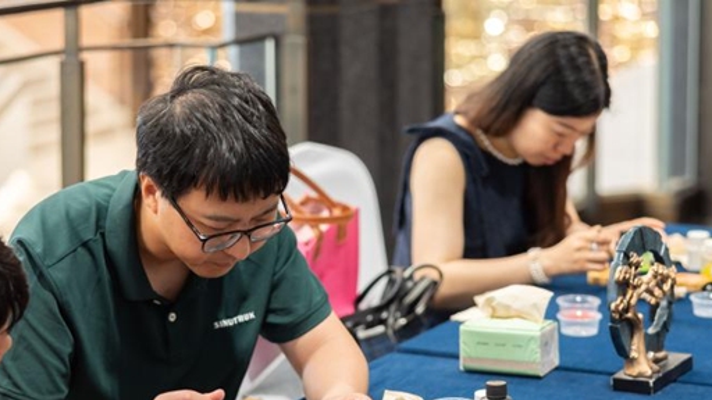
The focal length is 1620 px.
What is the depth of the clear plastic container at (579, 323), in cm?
279.3
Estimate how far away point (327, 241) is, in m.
3.320
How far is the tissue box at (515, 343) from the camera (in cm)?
252.4
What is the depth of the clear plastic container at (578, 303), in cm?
292.8
